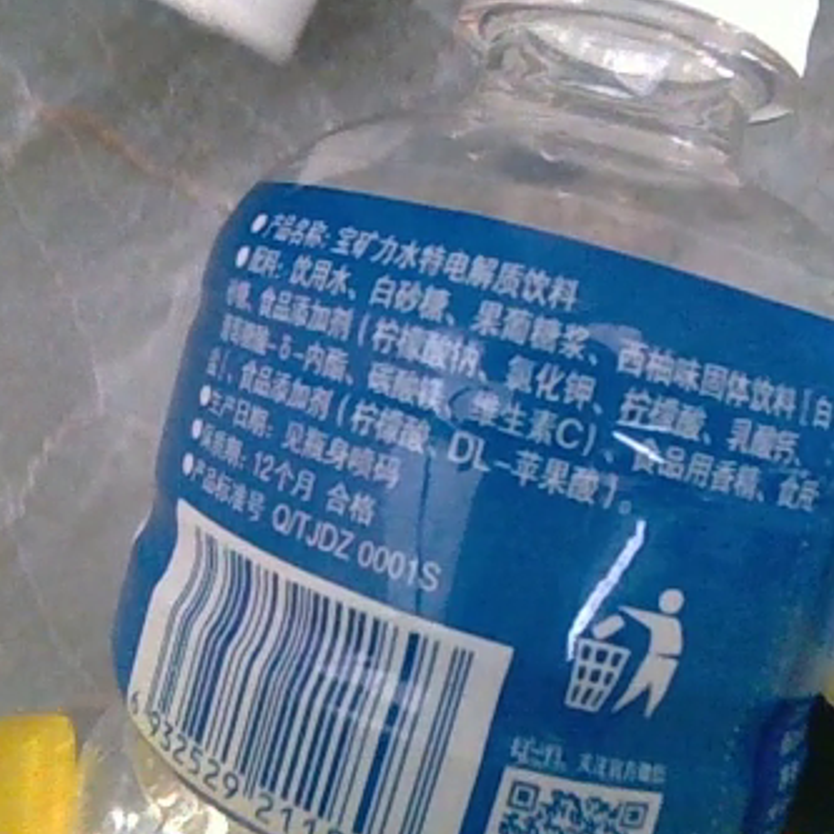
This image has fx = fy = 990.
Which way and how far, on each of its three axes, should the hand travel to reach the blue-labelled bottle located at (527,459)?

The blue-labelled bottle located at (527,459) is 0.007 m right, 0.039 m up and 0.013 m back.

